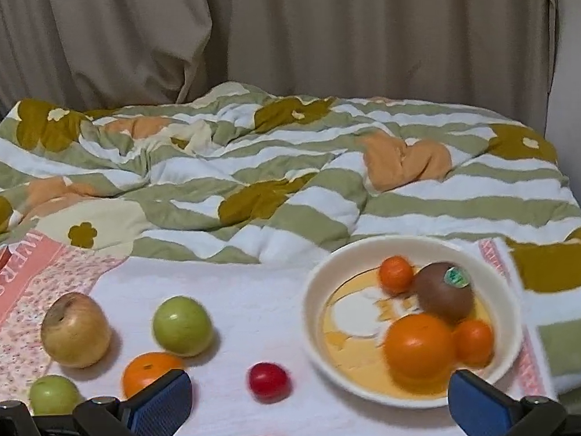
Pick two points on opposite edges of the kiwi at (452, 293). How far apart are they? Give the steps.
Real size: about 6.1 cm
Edge pixels: (414, 276), (474, 303)
Size in the image = sqrt((474 - 414)^2 + (303 - 276)^2) = 66 px
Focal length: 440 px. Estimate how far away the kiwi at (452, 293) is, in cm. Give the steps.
Distance from the camera = focal length * real size / size in the image = 440 * 6.1 / 66 = 40.7 cm
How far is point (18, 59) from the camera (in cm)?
122.5
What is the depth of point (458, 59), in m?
1.292
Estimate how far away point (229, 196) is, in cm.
89.8
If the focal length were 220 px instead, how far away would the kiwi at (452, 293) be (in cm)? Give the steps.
Distance from the camera = focal length * real size / size in the image = 220 * 6.1 / 66 = 20.3 cm
